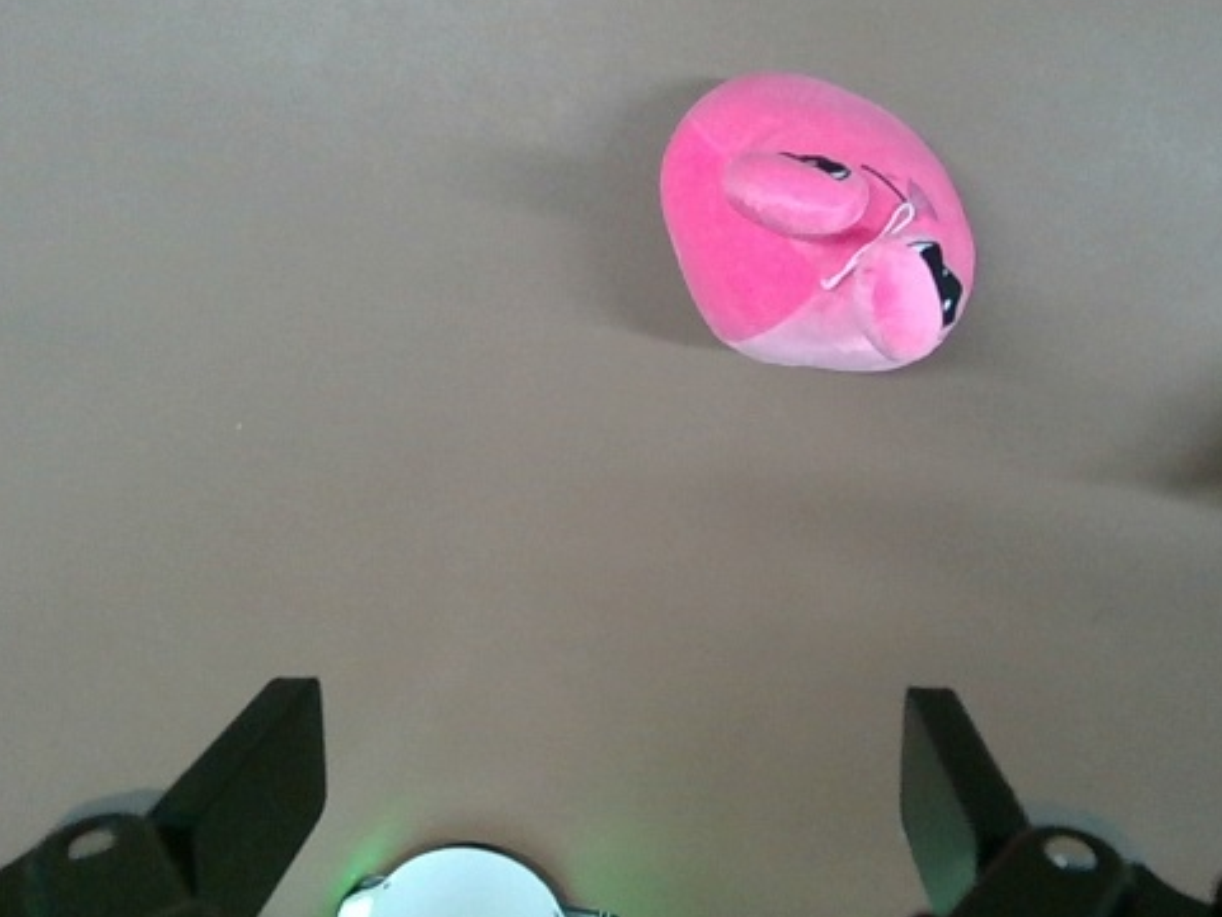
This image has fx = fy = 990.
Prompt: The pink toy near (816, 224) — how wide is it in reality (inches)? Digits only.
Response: 6.0

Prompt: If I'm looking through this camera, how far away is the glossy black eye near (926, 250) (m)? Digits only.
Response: 0.428

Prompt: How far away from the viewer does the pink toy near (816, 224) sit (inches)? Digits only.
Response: 16.1

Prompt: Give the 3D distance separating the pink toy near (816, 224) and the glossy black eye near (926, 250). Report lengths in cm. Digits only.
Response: 5.4

